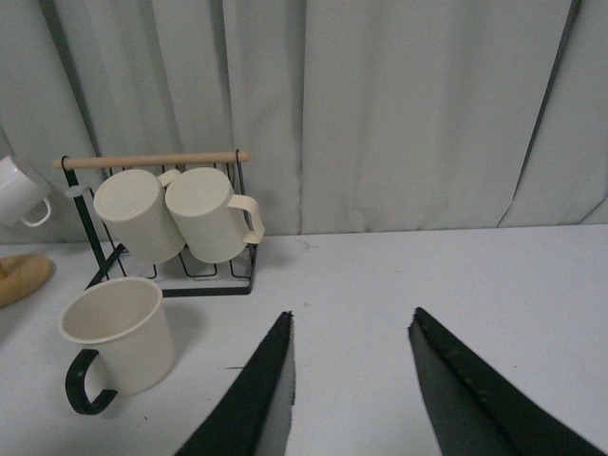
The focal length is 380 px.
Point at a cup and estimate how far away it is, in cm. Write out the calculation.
Pixel: (117, 320)
Opposite edges: (101, 283), (125, 394)
Apparent size = √((125 − 101)² + (394 − 283)²) = 114 px
Real size ≈ 11.5 cm
Depth = focal length × real size / apparent size = 380 × 11.5 / 114 = 38.3 cm
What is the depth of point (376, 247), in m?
0.61
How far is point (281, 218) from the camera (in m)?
0.62
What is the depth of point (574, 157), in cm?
56.6
